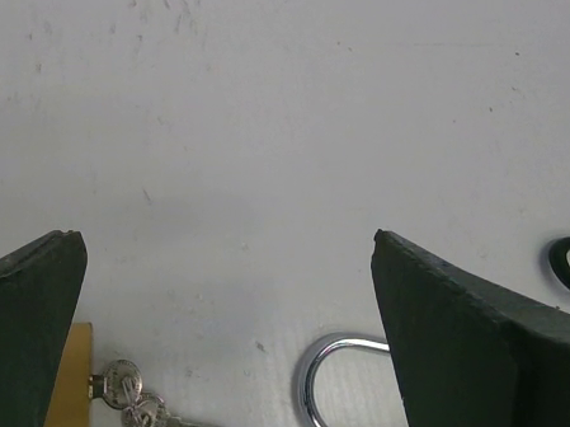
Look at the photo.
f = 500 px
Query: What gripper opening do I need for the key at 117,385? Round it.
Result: 2 centimetres
